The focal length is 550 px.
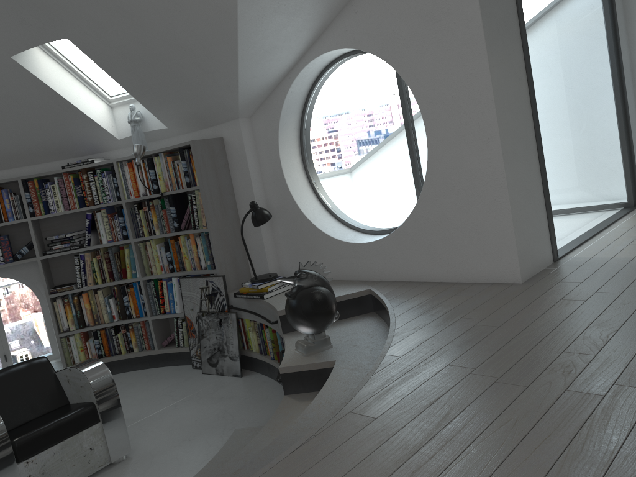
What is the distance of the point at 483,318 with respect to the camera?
2918 millimetres

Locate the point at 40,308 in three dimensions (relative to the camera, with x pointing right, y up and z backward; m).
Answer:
(-14.39, -4.52, -28.57)

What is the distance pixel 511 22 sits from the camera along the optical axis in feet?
11.6

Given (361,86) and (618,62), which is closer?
(618,62)

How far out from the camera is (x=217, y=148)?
4919 millimetres

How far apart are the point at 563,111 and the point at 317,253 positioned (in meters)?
24.1

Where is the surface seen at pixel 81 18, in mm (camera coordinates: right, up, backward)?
(-1641, 1415, -3824)

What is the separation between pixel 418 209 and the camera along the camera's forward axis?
12.6ft

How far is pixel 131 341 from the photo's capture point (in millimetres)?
5430

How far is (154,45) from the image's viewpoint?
3.94 meters

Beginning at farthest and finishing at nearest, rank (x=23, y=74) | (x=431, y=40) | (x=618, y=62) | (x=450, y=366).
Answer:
1. (x=618, y=62)
2. (x=23, y=74)
3. (x=431, y=40)
4. (x=450, y=366)

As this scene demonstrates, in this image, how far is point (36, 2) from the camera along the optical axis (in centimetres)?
376

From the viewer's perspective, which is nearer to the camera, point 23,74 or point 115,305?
point 23,74

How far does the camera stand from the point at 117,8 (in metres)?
3.62

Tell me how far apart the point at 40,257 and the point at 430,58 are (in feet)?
13.2

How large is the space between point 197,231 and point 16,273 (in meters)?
2.05

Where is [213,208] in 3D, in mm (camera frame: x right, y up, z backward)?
(-916, 114, -4847)

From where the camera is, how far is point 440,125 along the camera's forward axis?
3.59 meters

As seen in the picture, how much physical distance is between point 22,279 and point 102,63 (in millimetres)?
2569

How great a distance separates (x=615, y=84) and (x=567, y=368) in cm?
395

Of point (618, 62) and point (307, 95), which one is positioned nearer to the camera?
point (307, 95)

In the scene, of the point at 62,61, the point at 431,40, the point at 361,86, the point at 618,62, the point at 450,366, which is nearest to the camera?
the point at 450,366

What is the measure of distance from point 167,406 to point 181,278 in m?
1.19
